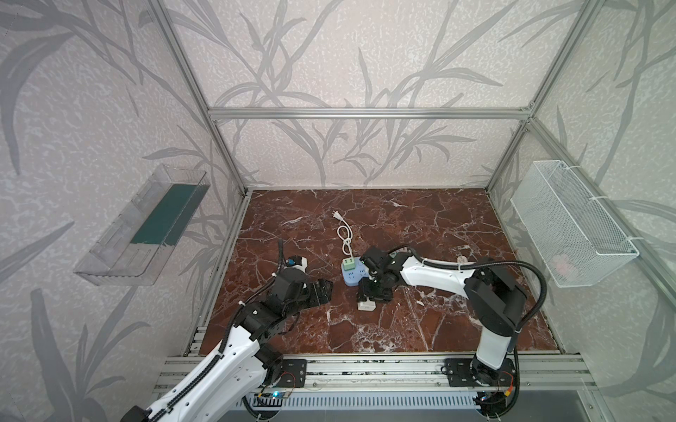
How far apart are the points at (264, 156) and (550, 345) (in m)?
1.250
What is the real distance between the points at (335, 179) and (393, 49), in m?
0.598
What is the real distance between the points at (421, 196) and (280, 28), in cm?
84.8
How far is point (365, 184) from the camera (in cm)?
126.9
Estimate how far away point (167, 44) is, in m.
0.769
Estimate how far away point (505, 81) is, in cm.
90.9
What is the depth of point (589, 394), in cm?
72.5
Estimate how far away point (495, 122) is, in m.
1.027
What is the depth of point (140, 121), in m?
0.691
